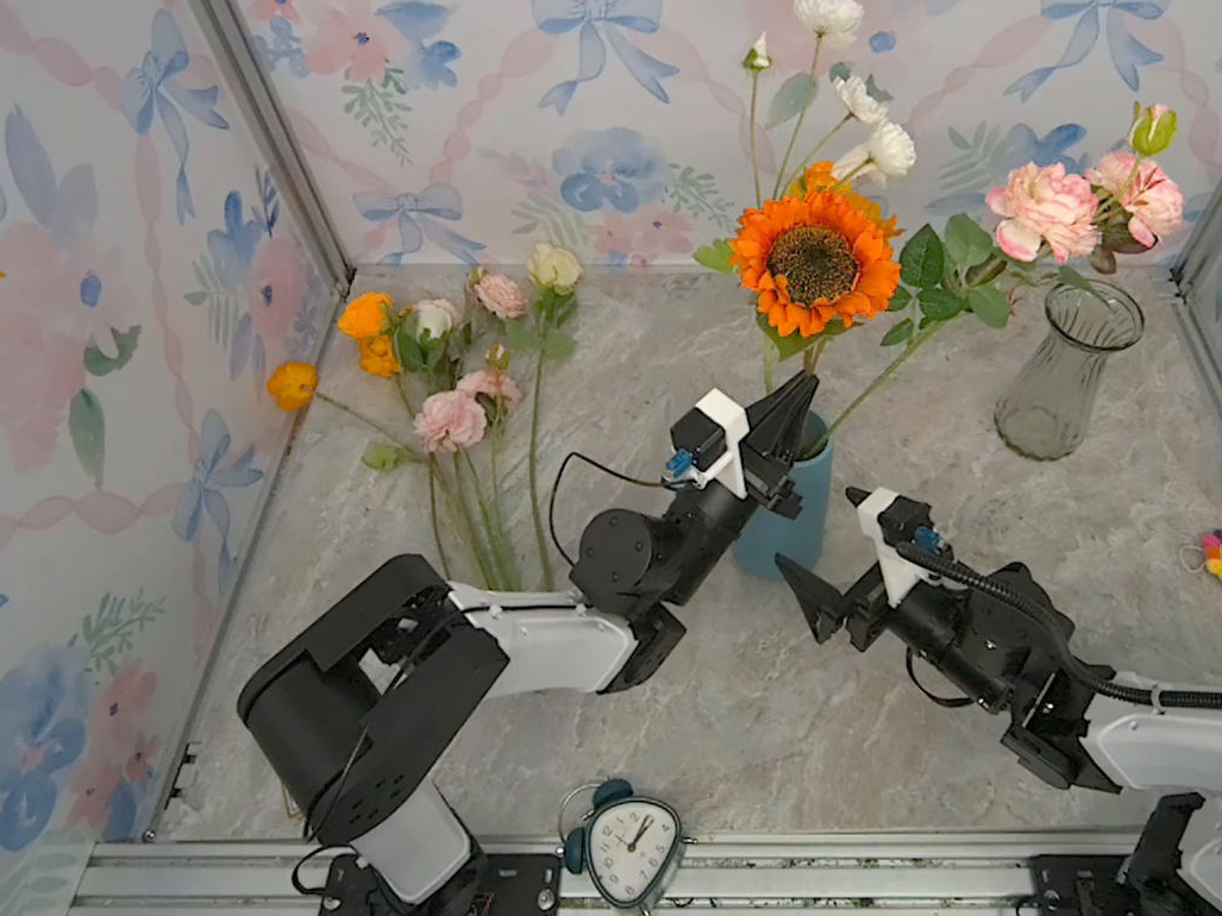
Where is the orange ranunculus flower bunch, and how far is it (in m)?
(364, 315), 1.113 m
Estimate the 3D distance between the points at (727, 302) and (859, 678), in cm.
52.2
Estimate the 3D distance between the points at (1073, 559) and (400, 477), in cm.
76.1
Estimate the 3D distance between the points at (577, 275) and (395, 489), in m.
0.369
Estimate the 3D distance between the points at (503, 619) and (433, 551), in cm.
46.3
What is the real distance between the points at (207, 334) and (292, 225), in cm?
24.0
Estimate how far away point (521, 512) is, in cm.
100.2
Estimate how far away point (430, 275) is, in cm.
123.1
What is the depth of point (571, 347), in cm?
114.8
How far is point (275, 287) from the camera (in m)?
1.119
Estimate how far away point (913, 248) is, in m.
0.667
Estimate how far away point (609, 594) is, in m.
0.607
